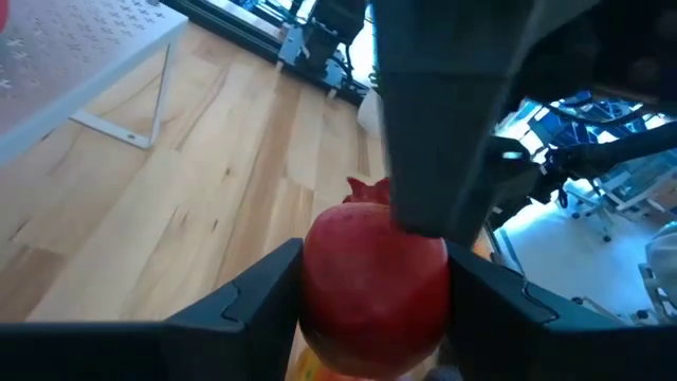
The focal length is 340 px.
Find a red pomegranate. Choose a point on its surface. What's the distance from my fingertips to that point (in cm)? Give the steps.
Where the fingertips would meet: pixel (372, 253), depth ≈ 11.0 cm
Red pomegranate: pixel (372, 277), depth ≈ 8.2 cm
Ahead = object depth − fingertip depth = 8.2 − 11.0 = -2.8 cm
Right of the fingertips ≈ -0.2 cm
Down from the fingertips ≈ 0.1 cm
Total distance = √(ahead² + right² + down²) = √((-2.8)² + (-0.2)² + 0.1²) = 2.8 cm
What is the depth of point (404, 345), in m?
0.08
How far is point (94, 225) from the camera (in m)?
0.26
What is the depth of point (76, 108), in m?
0.17
